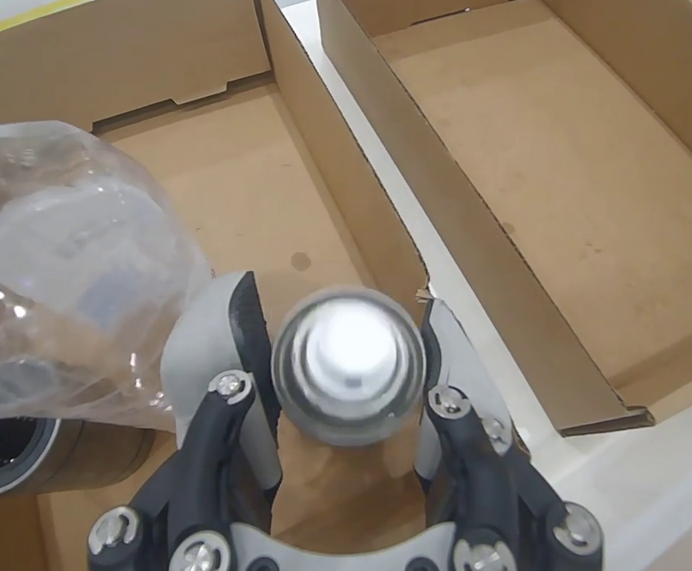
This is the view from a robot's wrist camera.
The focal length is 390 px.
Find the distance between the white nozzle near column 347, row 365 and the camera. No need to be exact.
approx. 10 centimeters
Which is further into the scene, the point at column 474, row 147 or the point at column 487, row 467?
the point at column 474, row 147
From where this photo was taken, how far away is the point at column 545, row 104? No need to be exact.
approx. 28 centimeters
